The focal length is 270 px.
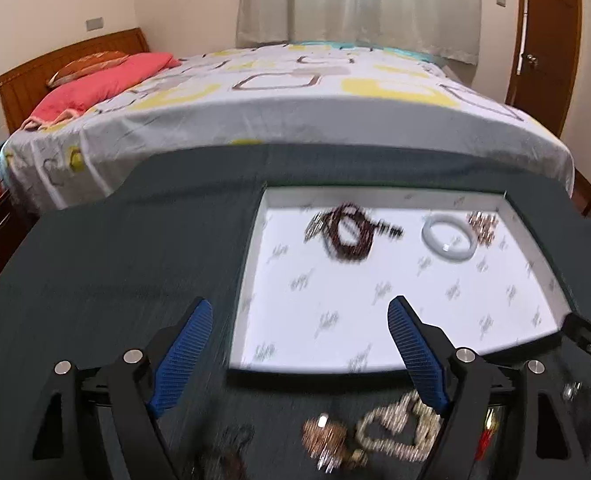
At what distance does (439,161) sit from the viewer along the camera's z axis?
0.435m

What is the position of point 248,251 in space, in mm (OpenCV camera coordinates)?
(-43, 11, 247)

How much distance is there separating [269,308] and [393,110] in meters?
0.435

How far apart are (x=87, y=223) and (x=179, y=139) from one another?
0.293 metres

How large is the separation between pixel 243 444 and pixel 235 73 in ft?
3.158

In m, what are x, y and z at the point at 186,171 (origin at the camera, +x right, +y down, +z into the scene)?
(-0.192, -0.118, 0.438)

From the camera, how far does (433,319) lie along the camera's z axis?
0.213 m

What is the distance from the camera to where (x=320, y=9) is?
1258mm

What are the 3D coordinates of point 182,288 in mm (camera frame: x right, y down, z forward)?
(-113, 49, 251)

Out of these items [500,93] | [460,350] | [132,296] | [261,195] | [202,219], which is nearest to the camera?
[460,350]

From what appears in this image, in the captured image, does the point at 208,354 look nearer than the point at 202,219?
Yes

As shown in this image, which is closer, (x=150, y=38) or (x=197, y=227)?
(x=197, y=227)

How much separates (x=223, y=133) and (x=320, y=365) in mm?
489

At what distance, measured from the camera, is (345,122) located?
48.2 centimetres

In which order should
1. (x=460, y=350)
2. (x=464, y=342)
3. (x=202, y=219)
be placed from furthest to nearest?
1. (x=202, y=219)
2. (x=464, y=342)
3. (x=460, y=350)

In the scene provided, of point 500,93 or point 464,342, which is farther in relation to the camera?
point 500,93

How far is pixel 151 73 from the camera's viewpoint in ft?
3.543

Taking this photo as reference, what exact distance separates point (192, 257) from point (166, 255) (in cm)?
3.4

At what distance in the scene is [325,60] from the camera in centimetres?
90.0

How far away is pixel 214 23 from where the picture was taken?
4.681 feet

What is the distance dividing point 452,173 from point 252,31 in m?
1.740

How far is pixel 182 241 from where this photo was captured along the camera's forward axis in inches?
11.80

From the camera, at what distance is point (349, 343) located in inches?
8.08
